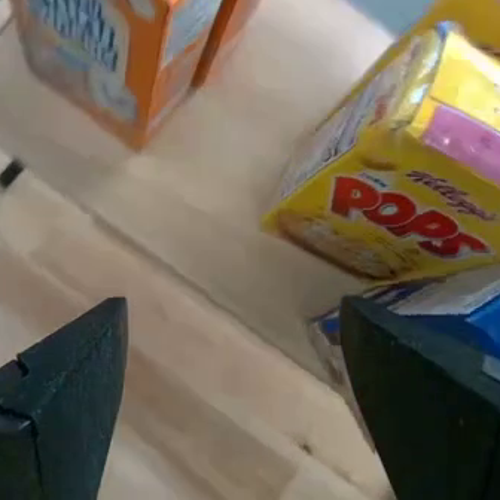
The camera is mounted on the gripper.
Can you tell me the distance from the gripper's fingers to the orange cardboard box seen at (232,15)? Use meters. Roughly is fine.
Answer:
approx. 0.14 m
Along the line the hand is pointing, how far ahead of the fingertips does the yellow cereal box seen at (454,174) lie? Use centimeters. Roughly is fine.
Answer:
approx. 5 cm
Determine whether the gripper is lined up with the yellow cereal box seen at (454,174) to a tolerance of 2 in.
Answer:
no
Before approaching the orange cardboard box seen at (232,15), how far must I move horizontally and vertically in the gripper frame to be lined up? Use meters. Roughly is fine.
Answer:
right: 0.01 m and up: 0.07 m
